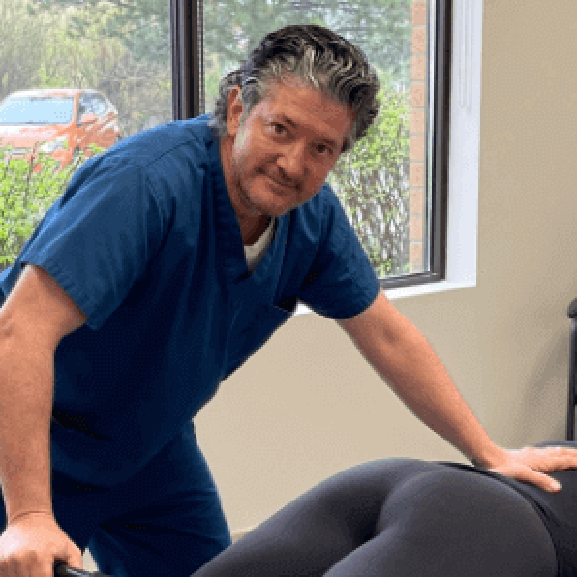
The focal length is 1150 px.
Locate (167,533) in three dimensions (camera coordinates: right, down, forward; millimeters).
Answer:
(-173, 349, 1683)

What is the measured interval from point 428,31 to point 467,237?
0.54 m

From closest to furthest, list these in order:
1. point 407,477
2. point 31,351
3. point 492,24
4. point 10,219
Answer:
point 31,351 < point 407,477 < point 10,219 < point 492,24

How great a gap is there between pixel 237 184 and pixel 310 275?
228 mm

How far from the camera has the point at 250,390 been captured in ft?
8.68

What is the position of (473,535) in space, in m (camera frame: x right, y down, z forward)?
(0.22, 0.30, 1.42)

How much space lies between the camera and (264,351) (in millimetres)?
2630

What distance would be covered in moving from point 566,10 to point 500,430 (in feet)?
3.72

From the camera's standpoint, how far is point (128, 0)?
242cm

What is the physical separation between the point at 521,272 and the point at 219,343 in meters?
1.69

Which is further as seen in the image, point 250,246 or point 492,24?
point 492,24

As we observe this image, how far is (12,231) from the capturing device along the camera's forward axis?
241 cm

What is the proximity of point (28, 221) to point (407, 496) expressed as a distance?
4.09 ft

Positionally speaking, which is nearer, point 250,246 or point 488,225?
point 250,246

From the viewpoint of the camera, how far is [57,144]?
2.42m

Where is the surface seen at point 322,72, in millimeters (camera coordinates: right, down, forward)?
(41, -259, 1364)

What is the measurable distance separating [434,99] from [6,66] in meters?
1.15

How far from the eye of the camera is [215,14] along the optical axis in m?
2.54

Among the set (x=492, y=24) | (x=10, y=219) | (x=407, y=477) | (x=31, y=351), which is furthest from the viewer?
(x=492, y=24)

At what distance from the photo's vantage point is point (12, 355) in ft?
4.08

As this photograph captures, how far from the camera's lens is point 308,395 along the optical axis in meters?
2.74

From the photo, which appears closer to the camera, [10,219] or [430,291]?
[10,219]

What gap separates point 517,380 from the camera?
10.3 feet
